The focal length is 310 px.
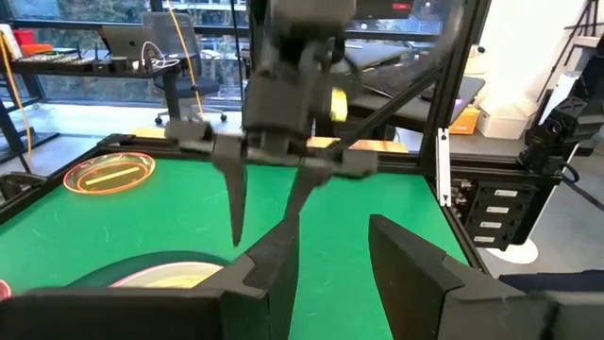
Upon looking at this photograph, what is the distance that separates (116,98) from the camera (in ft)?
10.73

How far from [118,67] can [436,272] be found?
2.14m

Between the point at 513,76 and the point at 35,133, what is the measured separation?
4.38 meters

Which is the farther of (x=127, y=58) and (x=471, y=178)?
(x=127, y=58)

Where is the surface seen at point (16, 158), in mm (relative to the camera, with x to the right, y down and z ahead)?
(-2199, -113, 2307)

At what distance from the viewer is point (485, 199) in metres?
0.65

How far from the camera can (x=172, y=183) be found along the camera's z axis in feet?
1.95

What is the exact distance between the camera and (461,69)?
0.54 meters

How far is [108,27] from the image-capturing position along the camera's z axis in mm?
1980

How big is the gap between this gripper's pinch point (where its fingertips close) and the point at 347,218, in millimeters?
419

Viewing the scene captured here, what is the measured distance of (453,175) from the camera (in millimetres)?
653

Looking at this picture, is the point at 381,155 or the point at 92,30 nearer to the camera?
the point at 381,155

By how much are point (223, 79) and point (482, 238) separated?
295.0cm

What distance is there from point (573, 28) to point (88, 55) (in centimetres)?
380.4

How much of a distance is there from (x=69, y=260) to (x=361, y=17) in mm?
977

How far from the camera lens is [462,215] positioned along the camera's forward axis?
2.233 ft

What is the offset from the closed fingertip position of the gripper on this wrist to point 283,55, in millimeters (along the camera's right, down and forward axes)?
(-26, -107, 118)

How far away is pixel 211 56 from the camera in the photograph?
3006 mm

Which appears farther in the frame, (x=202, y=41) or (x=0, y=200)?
(x=202, y=41)

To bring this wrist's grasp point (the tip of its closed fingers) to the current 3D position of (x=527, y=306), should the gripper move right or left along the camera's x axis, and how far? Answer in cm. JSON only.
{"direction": "right", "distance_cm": 1.9}

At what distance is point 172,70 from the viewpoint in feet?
6.63

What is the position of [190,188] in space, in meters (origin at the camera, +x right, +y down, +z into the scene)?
(-0.218, 0.029, 0.580)

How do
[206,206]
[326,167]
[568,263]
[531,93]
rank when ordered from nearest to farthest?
[326,167] < [206,206] < [568,263] < [531,93]

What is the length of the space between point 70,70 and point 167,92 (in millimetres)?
561

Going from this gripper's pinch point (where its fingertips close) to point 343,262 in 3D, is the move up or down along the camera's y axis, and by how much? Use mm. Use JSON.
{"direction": "down", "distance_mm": 107}

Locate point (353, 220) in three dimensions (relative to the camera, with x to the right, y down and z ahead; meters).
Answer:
(0.082, 0.080, 0.515)

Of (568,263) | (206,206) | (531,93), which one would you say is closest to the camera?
(206,206)
